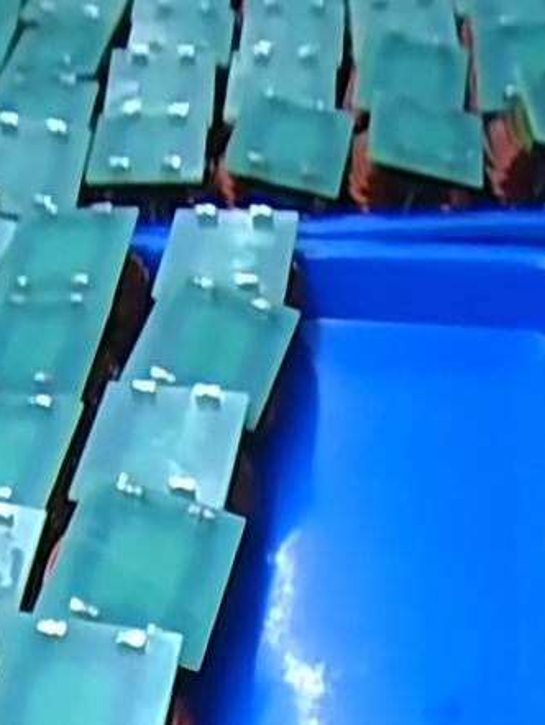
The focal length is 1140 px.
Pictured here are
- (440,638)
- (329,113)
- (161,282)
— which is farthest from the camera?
(329,113)

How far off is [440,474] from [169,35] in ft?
0.87

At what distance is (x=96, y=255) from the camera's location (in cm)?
40.1

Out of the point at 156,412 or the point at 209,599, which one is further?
the point at 156,412

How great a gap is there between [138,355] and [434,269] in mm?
125

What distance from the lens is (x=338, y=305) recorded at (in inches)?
17.04

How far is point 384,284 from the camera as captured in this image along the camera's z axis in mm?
429

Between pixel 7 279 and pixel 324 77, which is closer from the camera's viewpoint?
pixel 7 279

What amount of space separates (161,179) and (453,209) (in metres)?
0.11

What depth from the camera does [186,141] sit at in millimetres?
462

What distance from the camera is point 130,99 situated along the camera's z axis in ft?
1.62

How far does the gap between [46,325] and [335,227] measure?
11.9cm

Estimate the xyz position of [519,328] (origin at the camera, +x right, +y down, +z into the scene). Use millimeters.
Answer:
(92, -12, 424)

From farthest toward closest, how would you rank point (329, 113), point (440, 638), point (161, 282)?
point (329, 113) → point (161, 282) → point (440, 638)

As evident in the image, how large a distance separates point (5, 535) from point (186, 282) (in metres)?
0.11

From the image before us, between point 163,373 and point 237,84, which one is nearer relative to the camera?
point 163,373

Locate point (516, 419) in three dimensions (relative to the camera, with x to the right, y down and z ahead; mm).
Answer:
(85, 20, 398)

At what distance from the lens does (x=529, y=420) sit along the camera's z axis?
1.303ft

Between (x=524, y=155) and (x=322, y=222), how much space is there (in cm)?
8.2

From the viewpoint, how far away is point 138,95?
496 mm

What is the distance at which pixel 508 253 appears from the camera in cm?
42.4

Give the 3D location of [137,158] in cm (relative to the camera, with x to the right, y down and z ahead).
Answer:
(-5.3, -7.9, 44.8)

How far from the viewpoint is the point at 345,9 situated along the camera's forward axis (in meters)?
0.55
